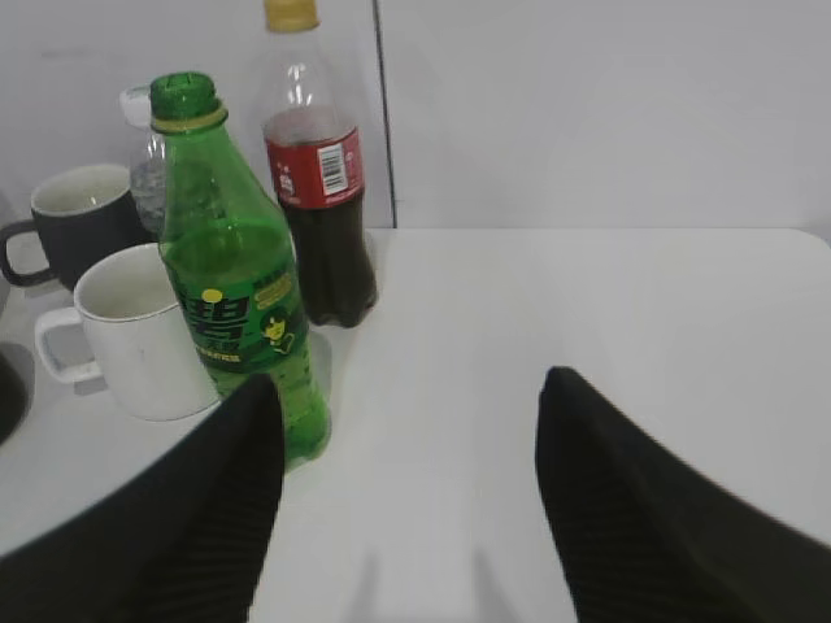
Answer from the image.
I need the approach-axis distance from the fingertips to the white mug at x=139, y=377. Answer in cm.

24.6 cm.

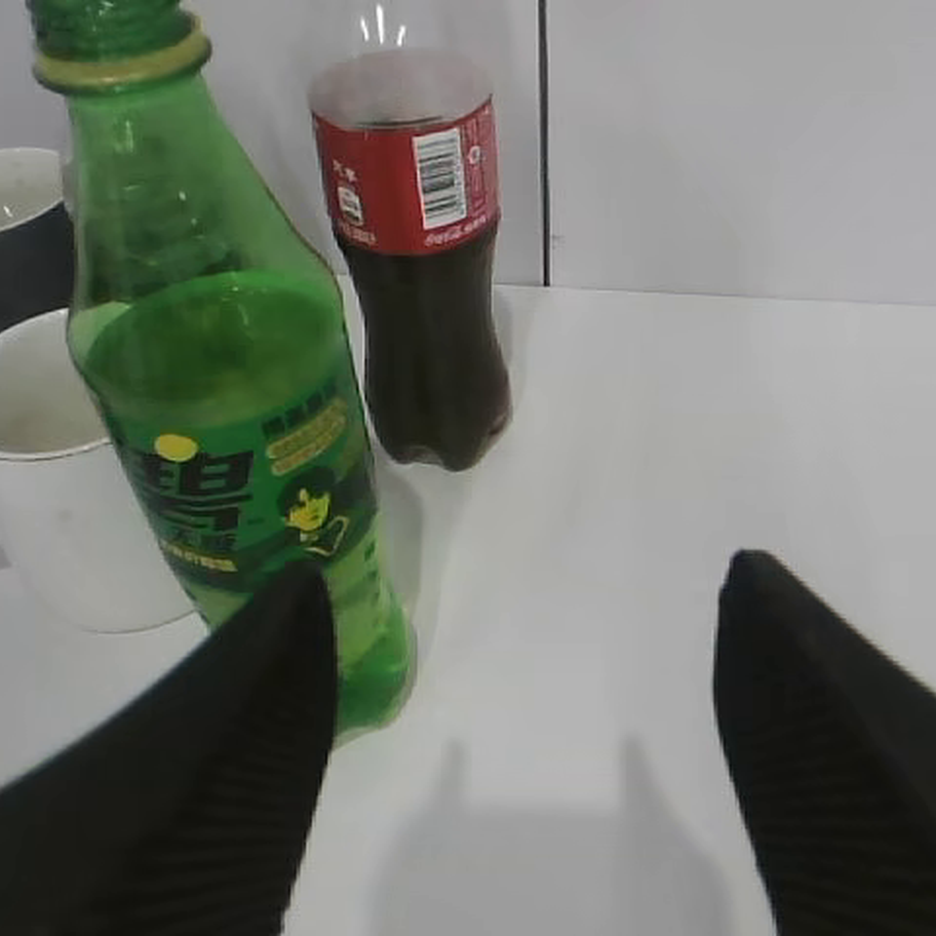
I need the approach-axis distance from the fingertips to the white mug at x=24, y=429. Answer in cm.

23.2 cm.

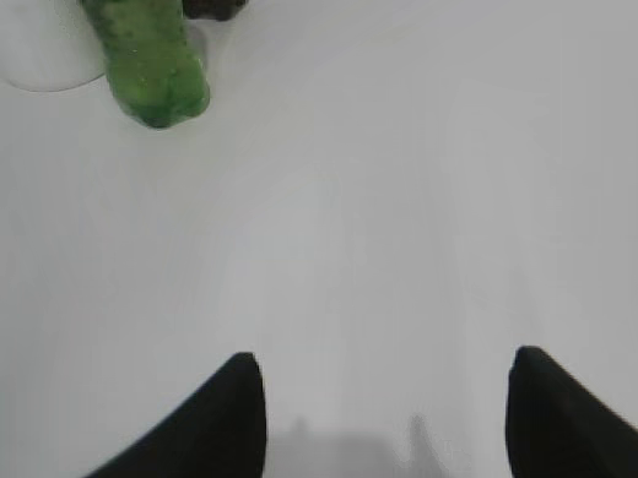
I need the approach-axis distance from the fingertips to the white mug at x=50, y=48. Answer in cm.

33.4 cm.

